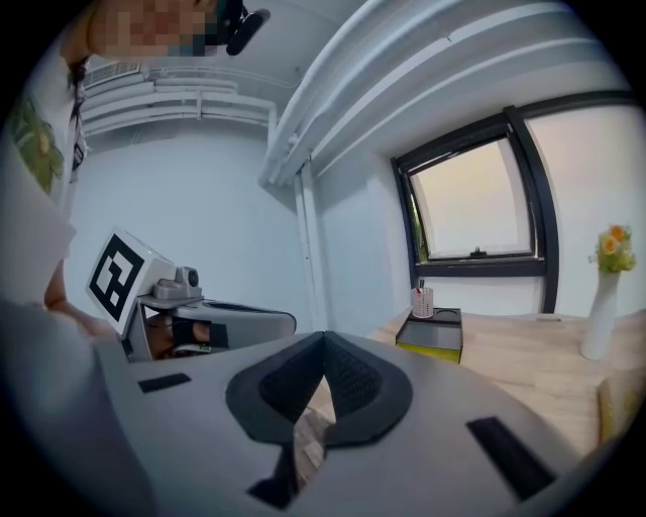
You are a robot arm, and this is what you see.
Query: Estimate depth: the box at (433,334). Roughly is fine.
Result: roughly 41 cm
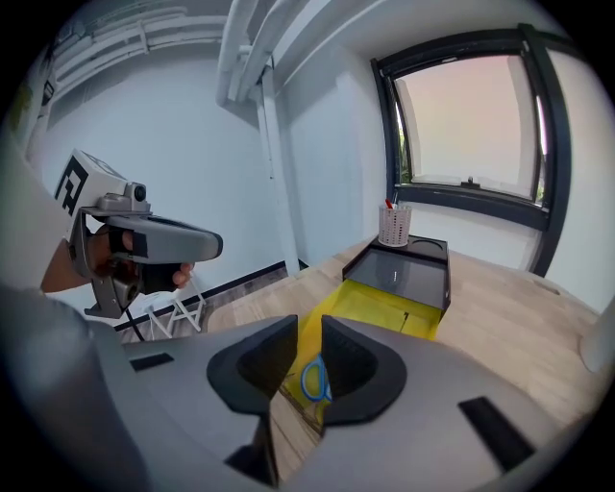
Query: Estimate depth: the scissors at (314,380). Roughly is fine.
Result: roughly 17 cm
